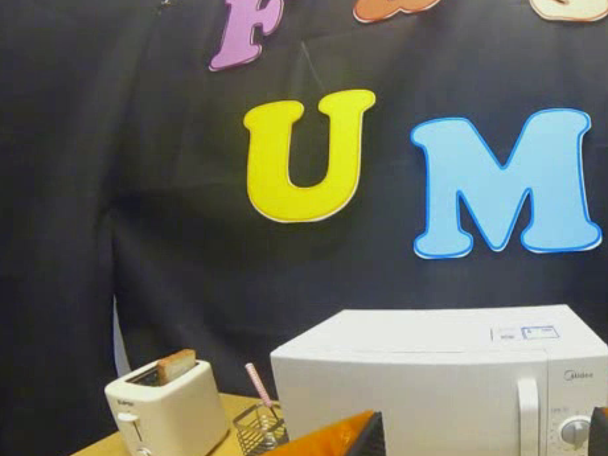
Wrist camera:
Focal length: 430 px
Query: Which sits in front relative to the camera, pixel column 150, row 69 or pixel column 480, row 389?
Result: Pixel column 480, row 389
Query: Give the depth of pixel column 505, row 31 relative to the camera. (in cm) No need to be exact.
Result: ~75 cm
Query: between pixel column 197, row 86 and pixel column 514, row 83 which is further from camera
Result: Pixel column 197, row 86
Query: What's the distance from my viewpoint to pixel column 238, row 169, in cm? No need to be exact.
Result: ~100 cm
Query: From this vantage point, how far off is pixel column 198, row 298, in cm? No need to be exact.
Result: ~102 cm
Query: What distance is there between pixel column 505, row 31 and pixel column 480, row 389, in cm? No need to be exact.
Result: ~79 cm
